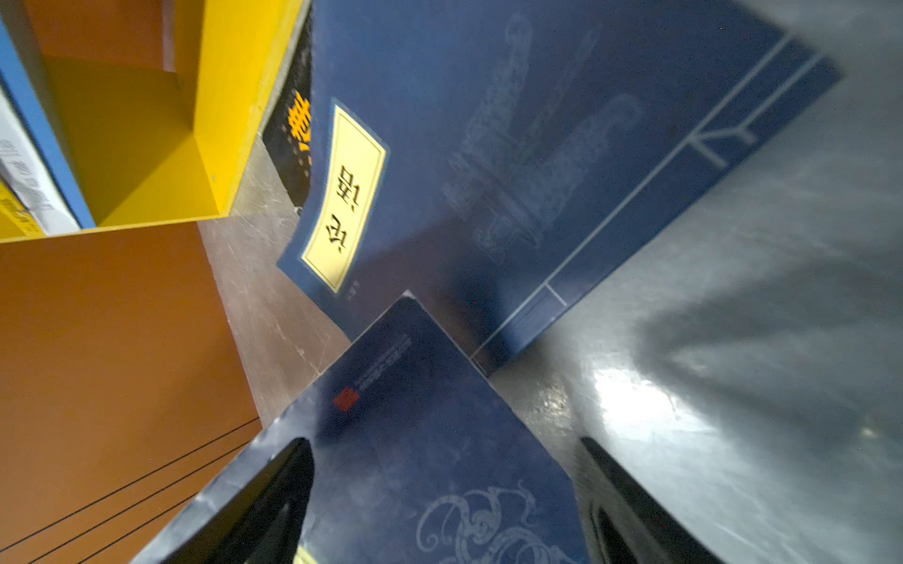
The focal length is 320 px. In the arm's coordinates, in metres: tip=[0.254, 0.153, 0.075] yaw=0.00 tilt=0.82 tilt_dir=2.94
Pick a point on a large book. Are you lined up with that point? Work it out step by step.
Large book: pixel (522, 130)
Where the gripper would land if lowered vertically: (466, 429)
Gap right in the image ≈ 0.001 m
Gap up in the image ≈ 0.086 m
Image right, in the arm's axes = (cos(yaw), sin(yaw)) = (cos(0.00), sin(0.00)) = (1.000, 0.000)
Image up, in the arm's axes = (-sin(yaw), cos(yaw)) = (0.000, 1.000)
Move = gap right × image right + gap up × image up = 0.001 × (1.000, 0.000) + 0.086 × (0.000, 1.000) = (0.001, 0.086) m
New position = tip + move = (0.254, 0.153) + (0.001, 0.086) = (0.255, 0.239) m
Distance to move = √(0.001² + 0.086²) = 0.086 m
Lined up (within 0.02 m)? 0.086 ≥ 0.02, so no
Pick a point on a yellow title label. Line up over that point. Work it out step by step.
Yellow title label: pixel (359, 153)
Where the gripper would land if lowered vertically: (466, 429)
Gap right in the image ≈ -0.072 m
Gap up in the image ≈ 0.081 m
Image right, in the arm's axes = (cos(yaw), sin(yaw)) = (cos(0.00), sin(0.00)) = (1.000, 0.000)
Image up, in the arm's axes = (-sin(yaw), cos(yaw)) = (0.000, 1.000)
Move = gap right × image right + gap up × image up = -0.072 × (1.000, 0.000) + 0.081 × (0.000, 1.000) = (-0.072, 0.081) m
New position = tip + move = (0.254, 0.153) + (-0.072, 0.081) = (0.182, 0.234) m
Distance to move = √((-0.072)² + 0.081²) = 0.108 m
Already lined up (within 0.02 m)? 0.108 ≥ 0.02, so no
